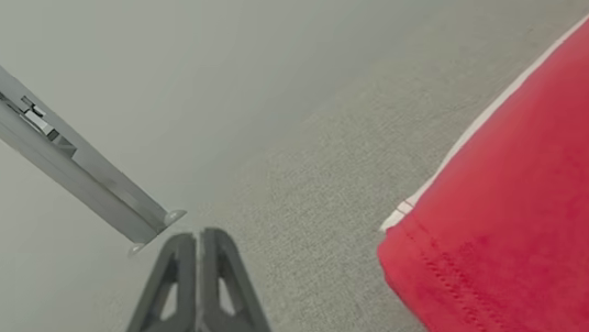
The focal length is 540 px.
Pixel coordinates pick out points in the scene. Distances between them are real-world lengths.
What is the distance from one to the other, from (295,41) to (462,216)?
53.9 centimetres

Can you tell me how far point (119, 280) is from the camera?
0.446 meters

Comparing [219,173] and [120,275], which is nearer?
[120,275]

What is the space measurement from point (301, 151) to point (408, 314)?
193mm

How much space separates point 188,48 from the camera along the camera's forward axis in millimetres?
670

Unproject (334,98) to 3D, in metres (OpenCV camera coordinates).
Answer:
(0.030, -0.053, 0.449)

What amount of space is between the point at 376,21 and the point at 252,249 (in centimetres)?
44.4

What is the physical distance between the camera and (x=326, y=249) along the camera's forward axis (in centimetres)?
30.2

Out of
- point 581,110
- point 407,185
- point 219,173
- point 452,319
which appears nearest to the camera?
point 452,319

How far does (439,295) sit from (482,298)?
1.2 cm

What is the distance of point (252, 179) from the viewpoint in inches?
16.82

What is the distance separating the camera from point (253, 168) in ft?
1.462

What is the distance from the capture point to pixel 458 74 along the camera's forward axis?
35.4 cm

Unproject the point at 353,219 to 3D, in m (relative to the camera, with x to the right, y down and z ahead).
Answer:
(0.031, 0.030, 0.307)

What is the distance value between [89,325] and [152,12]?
38.5cm

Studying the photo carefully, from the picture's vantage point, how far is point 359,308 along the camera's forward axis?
25.8cm

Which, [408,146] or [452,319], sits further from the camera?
[408,146]

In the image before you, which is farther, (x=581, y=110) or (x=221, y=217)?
(x=221, y=217)

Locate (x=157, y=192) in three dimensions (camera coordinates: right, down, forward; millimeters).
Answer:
(-198, 38, 763)

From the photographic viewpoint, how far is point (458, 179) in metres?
0.204

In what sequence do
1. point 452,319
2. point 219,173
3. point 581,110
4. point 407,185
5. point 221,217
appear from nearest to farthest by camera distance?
1. point 452,319
2. point 581,110
3. point 407,185
4. point 221,217
5. point 219,173

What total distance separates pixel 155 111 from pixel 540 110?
565 millimetres

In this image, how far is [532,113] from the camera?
8.02 inches
